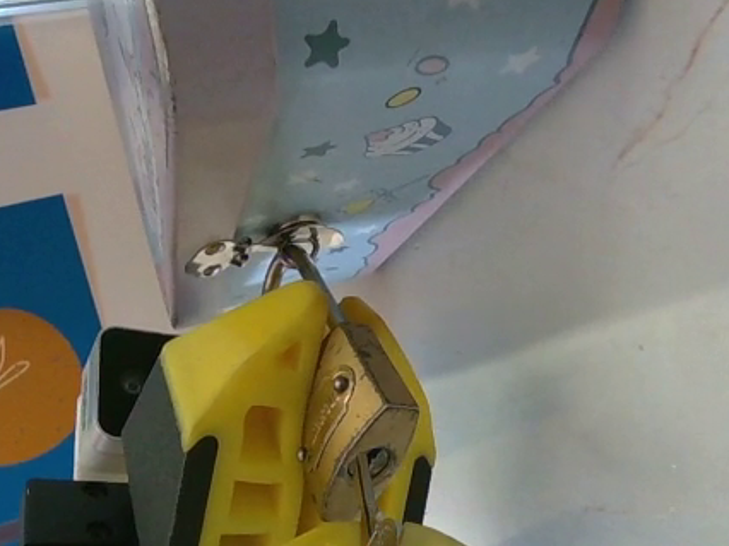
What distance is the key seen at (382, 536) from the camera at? roughly 3.3 in
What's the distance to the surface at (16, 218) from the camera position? roughly 28.8 in
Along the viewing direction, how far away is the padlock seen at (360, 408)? roughly 4.7 in
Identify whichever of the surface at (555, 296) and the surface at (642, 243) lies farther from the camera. the surface at (555, 296)
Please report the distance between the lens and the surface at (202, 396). roughly 5.0 in
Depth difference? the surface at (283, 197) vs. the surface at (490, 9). roughly 1.4 in
